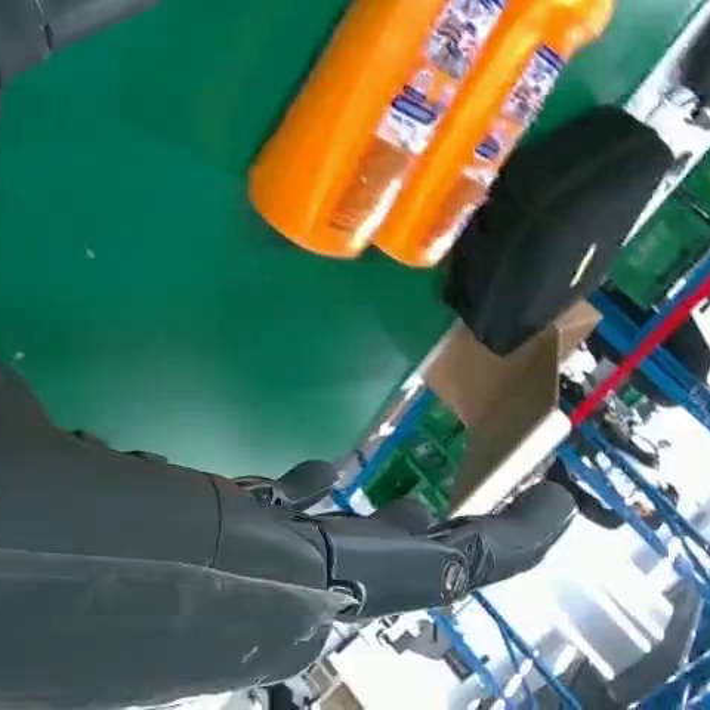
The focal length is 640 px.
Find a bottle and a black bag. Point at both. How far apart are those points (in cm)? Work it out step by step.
Bottle: pixel (370, 110), depth ≈ 35.4 cm
Black bag: pixel (534, 250), depth ≈ 65.1 cm
Gap across the image ≈ 14.9 cm
Depth gap = 65.1 − 35.4 = 29.7 cm
Straight-line distance = √(gap across the image² + depth gap²) = √(14.9² + 29.7²) = 33.2 cm
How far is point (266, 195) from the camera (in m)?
0.390
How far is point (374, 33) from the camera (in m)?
0.335
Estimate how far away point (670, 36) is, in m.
0.700
